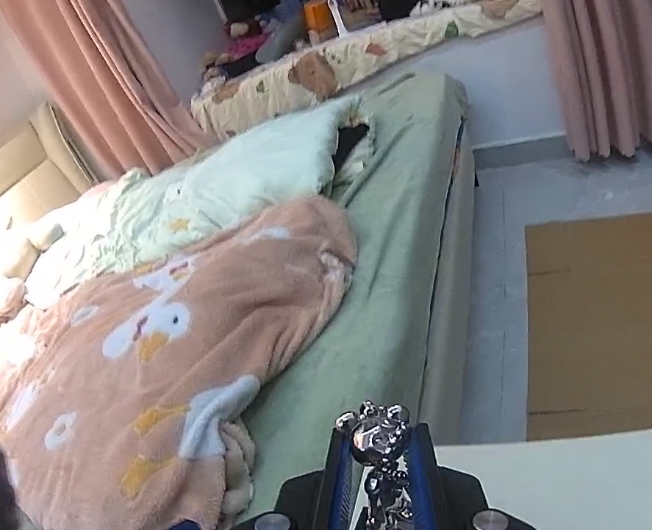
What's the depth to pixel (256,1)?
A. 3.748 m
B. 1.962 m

B

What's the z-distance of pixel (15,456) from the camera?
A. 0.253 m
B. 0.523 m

B

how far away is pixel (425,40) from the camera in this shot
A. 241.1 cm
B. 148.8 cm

B

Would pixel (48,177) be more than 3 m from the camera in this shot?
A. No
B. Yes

A

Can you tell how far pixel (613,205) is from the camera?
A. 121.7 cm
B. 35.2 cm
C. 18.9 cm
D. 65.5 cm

A

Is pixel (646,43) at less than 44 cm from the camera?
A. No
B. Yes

A

